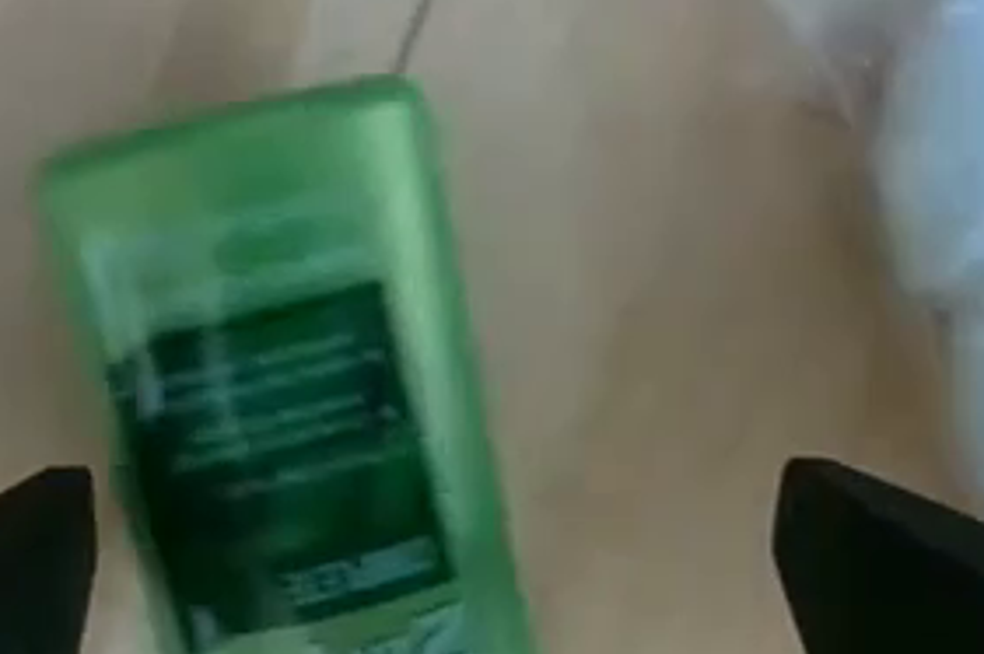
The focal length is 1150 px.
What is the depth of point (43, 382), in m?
0.12
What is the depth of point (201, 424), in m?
0.10
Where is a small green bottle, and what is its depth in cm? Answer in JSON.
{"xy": [288, 550], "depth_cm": 9.9}
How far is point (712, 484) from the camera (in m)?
0.13
